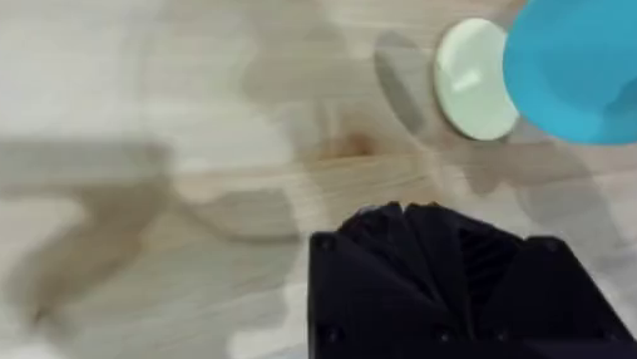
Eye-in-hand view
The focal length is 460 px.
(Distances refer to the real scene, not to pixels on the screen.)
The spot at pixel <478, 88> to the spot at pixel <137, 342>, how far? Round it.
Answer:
About 0.36 m
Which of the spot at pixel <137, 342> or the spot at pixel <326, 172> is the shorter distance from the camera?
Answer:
The spot at pixel <137, 342>
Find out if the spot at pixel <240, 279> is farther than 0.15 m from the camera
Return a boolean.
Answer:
True
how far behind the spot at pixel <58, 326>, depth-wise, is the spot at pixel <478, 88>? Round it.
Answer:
About 0.17 m
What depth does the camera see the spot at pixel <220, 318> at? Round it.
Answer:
About 0.32 m
